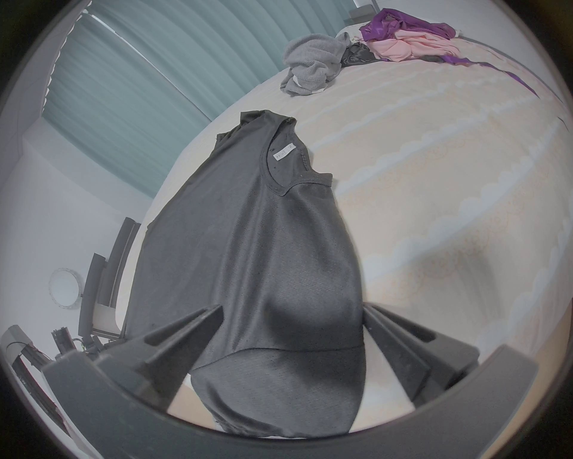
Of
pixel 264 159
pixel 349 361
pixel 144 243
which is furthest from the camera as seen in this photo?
pixel 144 243

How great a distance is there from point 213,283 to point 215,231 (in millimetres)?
72

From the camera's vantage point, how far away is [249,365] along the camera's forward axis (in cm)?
9.0

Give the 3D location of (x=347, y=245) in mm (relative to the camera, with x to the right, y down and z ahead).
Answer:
(43, 11, 104)

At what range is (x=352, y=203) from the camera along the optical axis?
0.12 metres

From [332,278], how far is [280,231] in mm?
64

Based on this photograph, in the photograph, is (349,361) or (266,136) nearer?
(349,361)

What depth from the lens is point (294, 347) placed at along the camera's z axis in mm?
86

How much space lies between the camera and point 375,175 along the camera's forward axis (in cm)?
12.0

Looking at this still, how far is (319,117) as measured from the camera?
0.20 metres

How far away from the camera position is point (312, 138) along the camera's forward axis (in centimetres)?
18.7

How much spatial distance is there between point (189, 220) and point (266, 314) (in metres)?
0.25

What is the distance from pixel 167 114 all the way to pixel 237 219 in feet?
6.00

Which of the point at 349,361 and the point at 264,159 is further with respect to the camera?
the point at 264,159

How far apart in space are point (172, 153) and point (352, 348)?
218.6cm

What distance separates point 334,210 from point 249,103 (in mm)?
714

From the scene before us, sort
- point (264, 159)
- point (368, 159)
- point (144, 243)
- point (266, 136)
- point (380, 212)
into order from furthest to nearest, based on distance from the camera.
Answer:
point (144, 243) → point (266, 136) → point (264, 159) → point (368, 159) → point (380, 212)

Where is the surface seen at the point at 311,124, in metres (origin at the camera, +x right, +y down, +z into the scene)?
(0.039, -0.159, 0.205)

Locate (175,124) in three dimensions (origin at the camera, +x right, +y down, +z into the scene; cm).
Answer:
(-113.8, -107.9, 118.7)

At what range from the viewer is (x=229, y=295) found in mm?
138

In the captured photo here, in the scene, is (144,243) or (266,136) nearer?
(266,136)

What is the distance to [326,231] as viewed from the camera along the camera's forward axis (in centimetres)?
11.3

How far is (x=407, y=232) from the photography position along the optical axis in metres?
0.09
